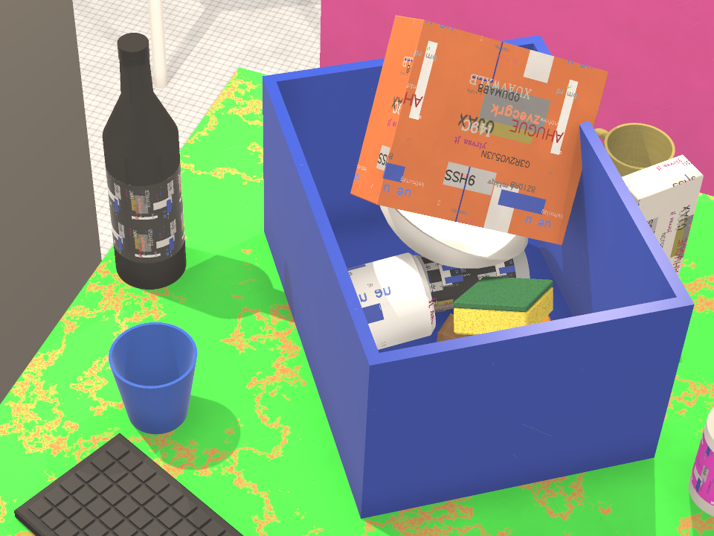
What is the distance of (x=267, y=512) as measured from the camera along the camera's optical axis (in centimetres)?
154.3

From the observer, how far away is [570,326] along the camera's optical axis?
1.42 m

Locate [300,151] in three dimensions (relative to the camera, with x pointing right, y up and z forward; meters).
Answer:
(-0.055, 0.112, 1.574)

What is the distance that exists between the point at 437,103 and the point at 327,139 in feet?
0.68

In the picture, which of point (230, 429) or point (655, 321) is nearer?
point (655, 321)

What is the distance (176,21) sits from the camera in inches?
139.77

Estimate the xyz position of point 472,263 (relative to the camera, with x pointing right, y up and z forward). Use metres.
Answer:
(0.115, 0.005, 1.618)

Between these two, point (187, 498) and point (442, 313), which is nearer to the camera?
point (187, 498)

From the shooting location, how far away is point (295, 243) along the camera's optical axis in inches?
64.18

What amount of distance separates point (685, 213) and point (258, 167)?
0.50 metres

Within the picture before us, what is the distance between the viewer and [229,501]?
1551mm

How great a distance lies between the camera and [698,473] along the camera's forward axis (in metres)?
1.54

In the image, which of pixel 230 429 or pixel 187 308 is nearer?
pixel 230 429

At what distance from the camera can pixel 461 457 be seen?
151.6 cm

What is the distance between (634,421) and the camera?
1.55m

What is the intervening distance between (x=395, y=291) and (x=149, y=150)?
0.916 ft

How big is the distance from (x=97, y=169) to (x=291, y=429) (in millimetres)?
1693
